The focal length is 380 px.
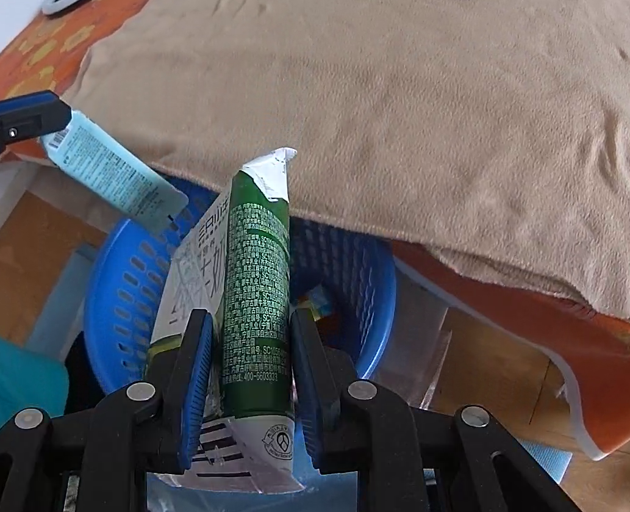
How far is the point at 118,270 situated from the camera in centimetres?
30.8

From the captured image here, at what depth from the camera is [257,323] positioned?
0.116 m

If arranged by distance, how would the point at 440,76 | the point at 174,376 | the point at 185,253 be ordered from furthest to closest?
the point at 440,76
the point at 185,253
the point at 174,376

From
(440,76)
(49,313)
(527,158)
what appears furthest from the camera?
(49,313)

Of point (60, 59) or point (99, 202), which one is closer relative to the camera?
point (60, 59)

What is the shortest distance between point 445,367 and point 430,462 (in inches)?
16.92

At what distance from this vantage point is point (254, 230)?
13.4cm

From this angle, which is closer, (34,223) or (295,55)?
(295,55)

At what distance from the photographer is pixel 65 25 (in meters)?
0.459

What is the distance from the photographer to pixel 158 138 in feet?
0.844

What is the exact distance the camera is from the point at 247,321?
0.116m

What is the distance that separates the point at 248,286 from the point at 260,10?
321 mm

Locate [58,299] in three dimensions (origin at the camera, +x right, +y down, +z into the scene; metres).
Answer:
(-0.459, 0.090, 0.566)

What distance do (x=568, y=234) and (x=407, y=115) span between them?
0.433 ft

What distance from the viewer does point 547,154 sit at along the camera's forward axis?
21.2 centimetres

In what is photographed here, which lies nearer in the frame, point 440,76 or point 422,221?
point 422,221

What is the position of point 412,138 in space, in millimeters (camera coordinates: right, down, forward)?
(65, -74, 229)

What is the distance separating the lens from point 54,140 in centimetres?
16.8

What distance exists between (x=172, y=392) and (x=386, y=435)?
0.048m

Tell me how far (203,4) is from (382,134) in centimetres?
28.9

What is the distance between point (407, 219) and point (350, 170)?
4.8 cm

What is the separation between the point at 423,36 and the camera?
0.876ft

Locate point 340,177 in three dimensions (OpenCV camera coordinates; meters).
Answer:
(0.016, -0.047, 0.226)
